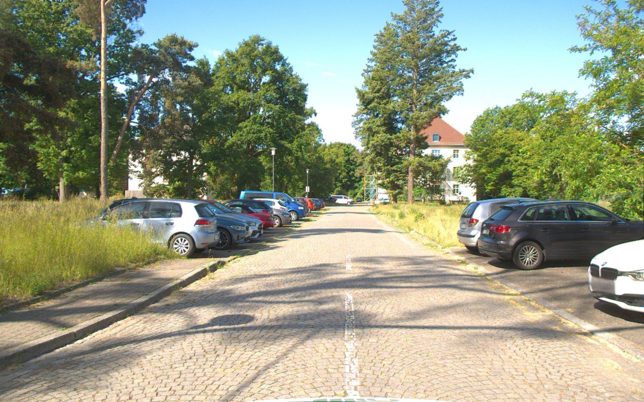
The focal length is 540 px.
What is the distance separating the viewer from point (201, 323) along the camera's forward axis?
712cm

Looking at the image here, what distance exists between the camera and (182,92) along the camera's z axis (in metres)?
60.6

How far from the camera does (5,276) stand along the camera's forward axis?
746 centimetres

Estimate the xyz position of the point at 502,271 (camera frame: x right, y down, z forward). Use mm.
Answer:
(3829, 1545, 11858)

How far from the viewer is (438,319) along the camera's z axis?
277 inches

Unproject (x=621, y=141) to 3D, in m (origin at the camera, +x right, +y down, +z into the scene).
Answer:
(9.54, -1.75, 17.56)

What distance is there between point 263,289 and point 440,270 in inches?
175

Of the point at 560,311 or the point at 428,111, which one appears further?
the point at 428,111

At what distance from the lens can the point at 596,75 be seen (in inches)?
669

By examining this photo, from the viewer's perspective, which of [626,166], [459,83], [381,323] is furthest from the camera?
[459,83]

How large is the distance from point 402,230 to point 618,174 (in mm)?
12590

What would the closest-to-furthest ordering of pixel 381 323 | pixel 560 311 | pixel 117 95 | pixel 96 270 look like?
1. pixel 381 323
2. pixel 560 311
3. pixel 96 270
4. pixel 117 95

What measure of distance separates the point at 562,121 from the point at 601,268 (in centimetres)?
1175

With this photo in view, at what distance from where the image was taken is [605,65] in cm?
1671

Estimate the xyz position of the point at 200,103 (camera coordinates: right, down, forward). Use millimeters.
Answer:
(-17092, -12187, 73049)

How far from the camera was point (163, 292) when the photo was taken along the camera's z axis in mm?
8747

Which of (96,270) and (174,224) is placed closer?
(96,270)

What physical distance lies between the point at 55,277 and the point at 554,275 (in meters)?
9.19

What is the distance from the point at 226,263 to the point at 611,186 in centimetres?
1277

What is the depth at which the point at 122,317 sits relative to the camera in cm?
719

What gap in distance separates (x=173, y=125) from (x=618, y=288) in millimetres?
60949

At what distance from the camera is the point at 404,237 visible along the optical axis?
71.5 ft

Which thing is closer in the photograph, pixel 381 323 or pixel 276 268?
pixel 381 323
